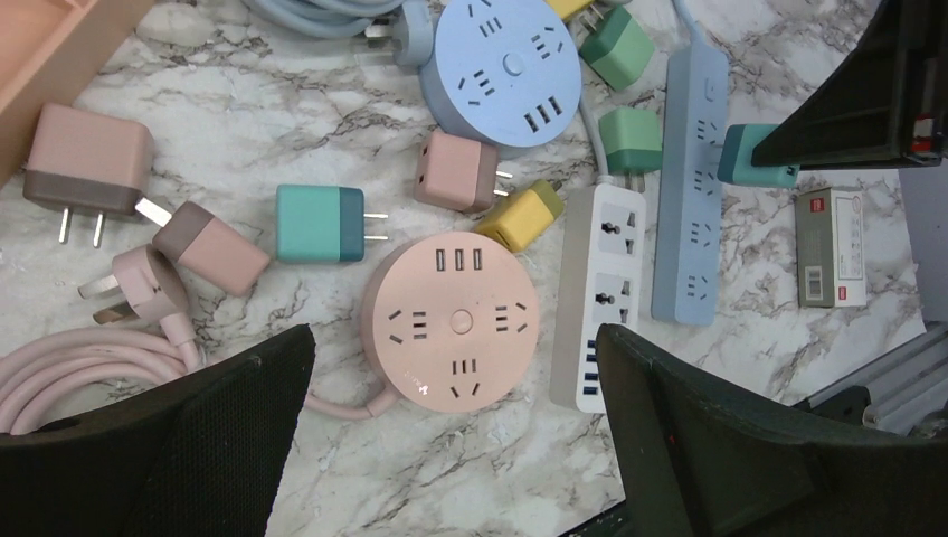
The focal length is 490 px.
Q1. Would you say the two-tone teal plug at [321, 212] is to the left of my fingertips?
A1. yep

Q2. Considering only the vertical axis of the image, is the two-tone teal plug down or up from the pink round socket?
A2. up

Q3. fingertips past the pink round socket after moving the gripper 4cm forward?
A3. nope

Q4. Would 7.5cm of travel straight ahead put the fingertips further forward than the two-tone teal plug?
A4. nope

